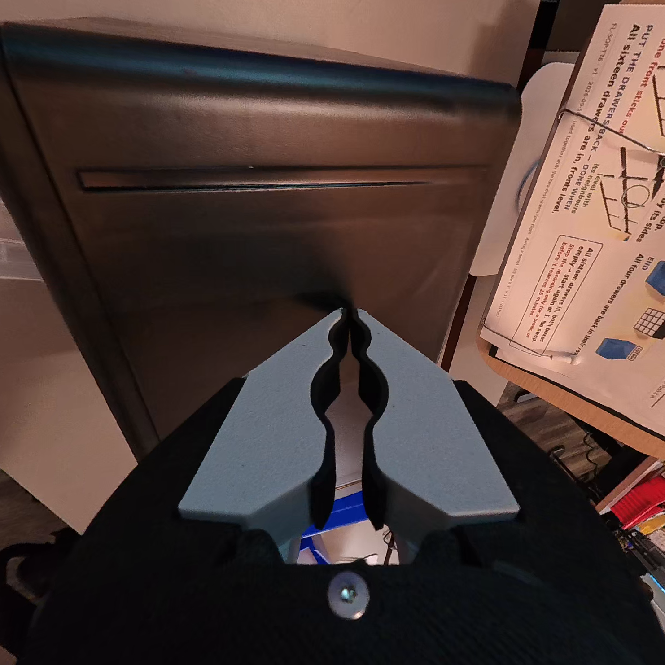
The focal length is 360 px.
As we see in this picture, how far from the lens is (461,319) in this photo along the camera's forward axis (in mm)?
531

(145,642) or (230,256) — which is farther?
(230,256)

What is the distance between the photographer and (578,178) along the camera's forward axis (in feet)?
0.898

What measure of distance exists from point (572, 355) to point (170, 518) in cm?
39.2

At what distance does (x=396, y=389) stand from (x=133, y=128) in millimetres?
93

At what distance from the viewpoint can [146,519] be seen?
63mm

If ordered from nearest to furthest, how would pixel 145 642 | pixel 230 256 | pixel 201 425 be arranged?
pixel 145 642
pixel 201 425
pixel 230 256

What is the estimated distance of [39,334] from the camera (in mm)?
340

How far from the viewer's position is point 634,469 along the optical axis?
5.438 ft

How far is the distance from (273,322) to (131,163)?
0.068 m

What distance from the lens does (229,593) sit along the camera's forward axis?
0.049 metres

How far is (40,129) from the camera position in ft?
0.292

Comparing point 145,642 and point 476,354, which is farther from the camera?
point 476,354

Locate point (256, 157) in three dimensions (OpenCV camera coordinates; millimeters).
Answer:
(-22, -51, 108)

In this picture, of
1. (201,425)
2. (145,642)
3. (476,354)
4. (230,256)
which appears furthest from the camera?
(476,354)

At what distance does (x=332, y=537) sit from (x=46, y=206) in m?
0.927

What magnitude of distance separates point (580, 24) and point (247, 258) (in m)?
0.412

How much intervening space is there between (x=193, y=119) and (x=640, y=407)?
1.383 ft

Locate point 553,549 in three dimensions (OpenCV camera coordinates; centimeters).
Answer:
(3.6, 3.5, 5.6)

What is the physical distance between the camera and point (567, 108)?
25.7 cm

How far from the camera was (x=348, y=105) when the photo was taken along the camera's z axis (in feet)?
0.360

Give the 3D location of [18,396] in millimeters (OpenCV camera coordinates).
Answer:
(-309, 65, 369)

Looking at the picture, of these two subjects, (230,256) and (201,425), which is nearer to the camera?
(201,425)
